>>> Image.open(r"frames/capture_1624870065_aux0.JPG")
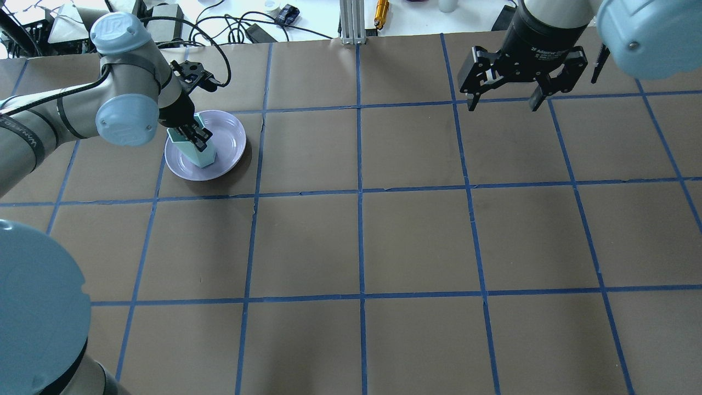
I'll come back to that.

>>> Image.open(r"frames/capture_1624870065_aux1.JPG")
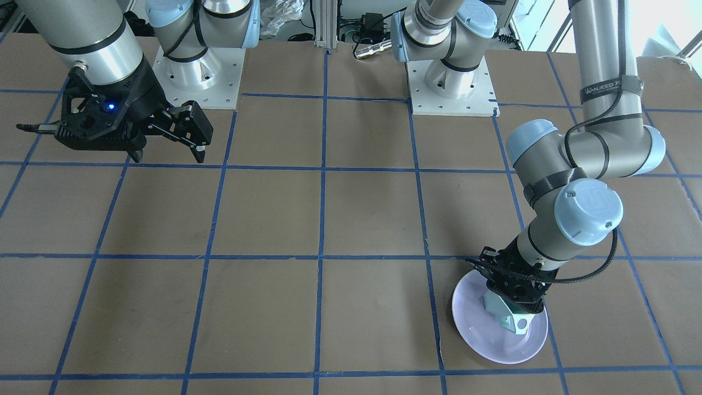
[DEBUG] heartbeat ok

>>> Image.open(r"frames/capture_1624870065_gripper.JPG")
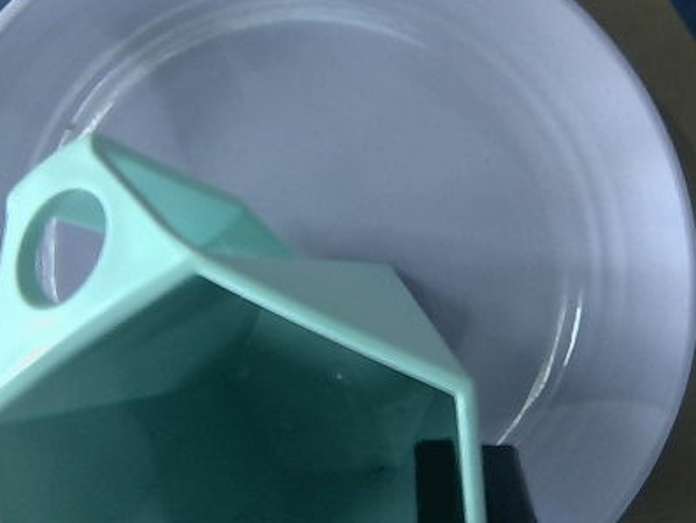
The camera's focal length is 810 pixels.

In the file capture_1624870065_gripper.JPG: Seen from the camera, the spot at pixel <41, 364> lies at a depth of 16.2 cm.
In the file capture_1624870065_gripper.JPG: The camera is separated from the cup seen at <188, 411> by 22.4 cm.
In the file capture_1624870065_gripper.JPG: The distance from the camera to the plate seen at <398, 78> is 22.1 cm.
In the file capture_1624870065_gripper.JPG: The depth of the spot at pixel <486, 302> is 23.3 cm.
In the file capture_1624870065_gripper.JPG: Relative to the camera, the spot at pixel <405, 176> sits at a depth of 22.7 cm.
